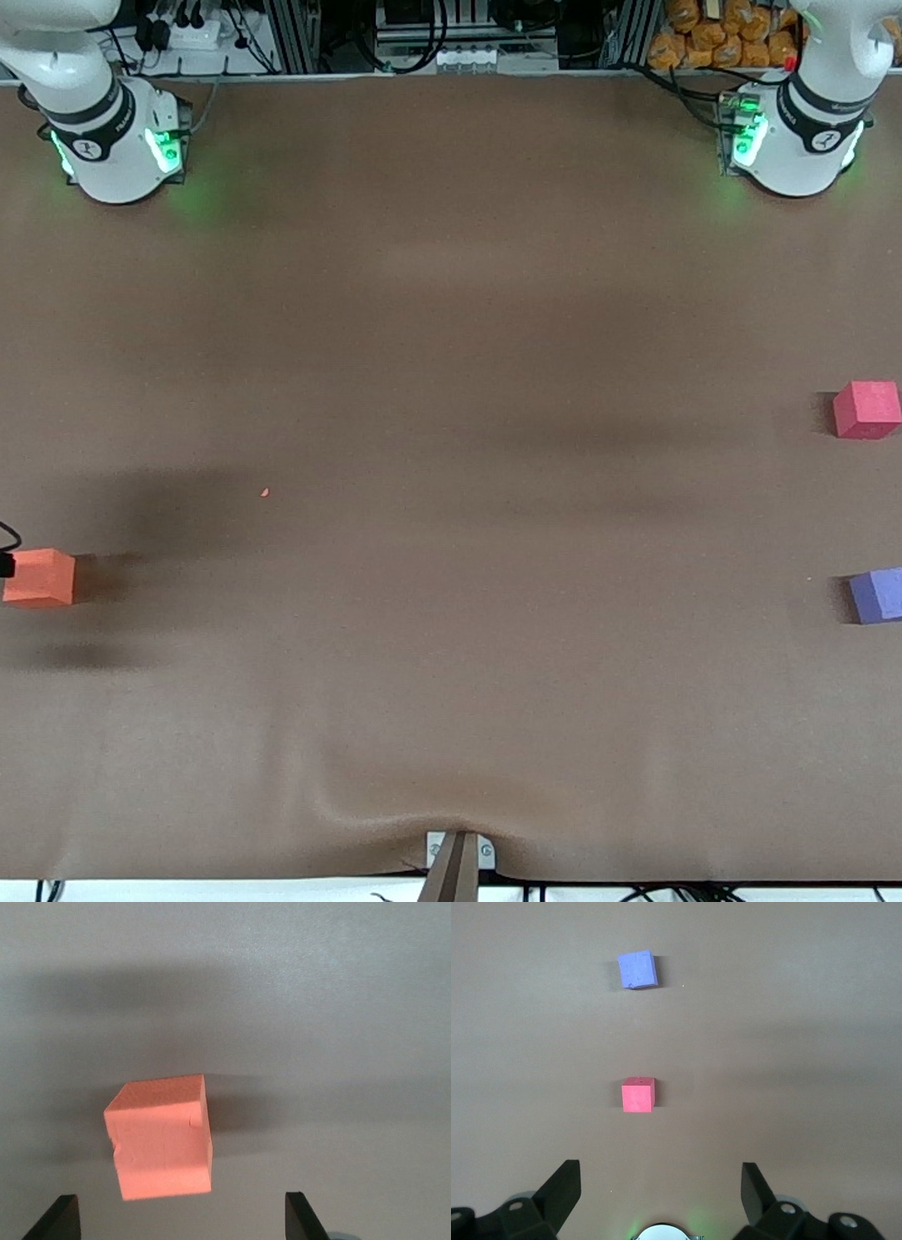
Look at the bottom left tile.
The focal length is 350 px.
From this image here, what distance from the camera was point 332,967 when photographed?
25.3cm

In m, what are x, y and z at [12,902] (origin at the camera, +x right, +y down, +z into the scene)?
(-0.148, -0.117, 0.234)

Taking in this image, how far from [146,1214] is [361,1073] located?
21.6 cm

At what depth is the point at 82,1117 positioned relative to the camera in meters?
0.28

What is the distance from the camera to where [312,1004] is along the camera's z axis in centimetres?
26.0

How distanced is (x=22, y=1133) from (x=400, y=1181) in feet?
1.04

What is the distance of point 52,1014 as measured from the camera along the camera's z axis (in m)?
0.26

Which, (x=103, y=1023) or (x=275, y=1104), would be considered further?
(x=275, y=1104)

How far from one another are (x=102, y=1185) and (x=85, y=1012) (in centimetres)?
14.8

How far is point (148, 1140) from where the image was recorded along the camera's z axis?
214mm

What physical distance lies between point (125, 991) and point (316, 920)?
14.4 cm

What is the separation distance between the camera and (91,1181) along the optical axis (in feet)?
0.96

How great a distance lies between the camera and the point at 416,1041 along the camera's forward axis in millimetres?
270

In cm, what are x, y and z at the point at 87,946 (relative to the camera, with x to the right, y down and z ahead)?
(-9.8, -8.9, 24.3)

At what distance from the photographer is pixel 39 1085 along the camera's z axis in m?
0.27

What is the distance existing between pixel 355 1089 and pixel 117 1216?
0.23 meters

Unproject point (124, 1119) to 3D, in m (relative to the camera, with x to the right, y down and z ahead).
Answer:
(-0.062, 0.030, 0.211)

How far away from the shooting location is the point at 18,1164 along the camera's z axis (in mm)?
287

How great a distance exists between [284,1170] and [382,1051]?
0.403 feet
